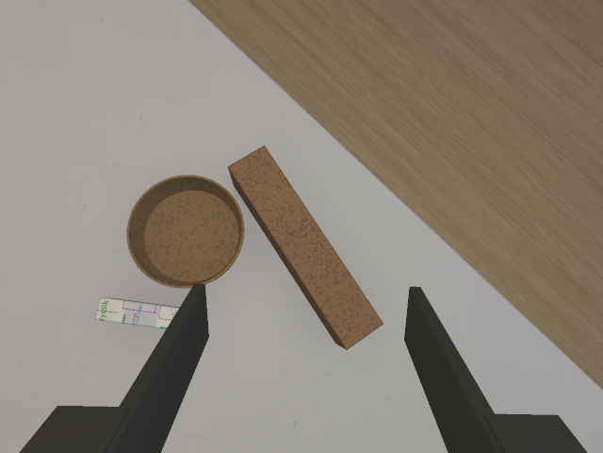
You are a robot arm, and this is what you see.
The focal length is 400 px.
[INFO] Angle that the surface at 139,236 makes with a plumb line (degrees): 16
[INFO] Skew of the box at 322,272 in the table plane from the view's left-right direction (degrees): 57
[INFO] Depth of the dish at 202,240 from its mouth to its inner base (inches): 1
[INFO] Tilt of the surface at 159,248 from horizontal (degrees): 0
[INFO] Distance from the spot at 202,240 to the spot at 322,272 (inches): 4
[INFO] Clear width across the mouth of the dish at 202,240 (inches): 3
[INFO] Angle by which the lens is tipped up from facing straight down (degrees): 12
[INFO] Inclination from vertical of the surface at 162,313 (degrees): 90
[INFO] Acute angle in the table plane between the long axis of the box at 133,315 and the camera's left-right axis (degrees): 8
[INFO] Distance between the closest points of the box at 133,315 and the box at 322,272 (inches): 3
